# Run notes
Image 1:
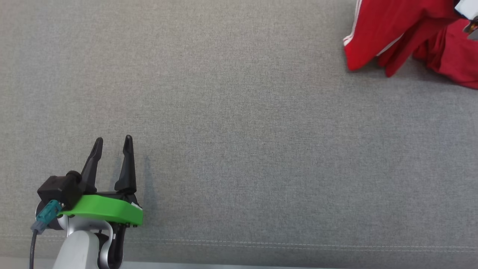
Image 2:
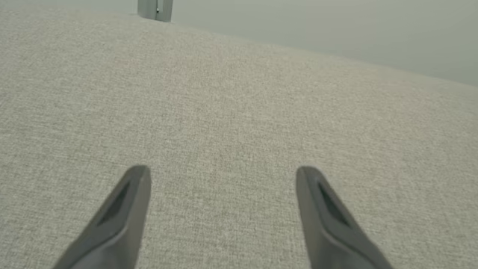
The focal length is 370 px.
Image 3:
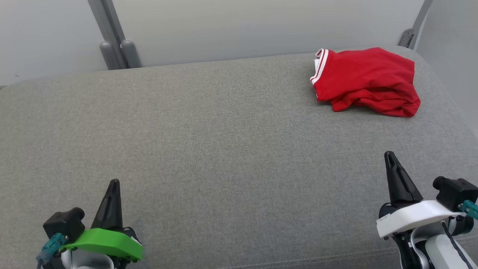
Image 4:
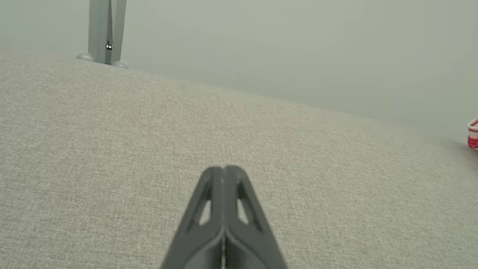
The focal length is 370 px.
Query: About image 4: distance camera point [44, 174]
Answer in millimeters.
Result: About 234 mm.
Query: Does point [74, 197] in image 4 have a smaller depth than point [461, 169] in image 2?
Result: Yes.
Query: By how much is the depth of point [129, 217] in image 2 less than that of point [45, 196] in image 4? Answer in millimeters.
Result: 139 mm.
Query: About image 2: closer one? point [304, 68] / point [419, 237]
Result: Point [419, 237].
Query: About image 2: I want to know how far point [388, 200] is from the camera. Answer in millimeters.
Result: About 220 mm.
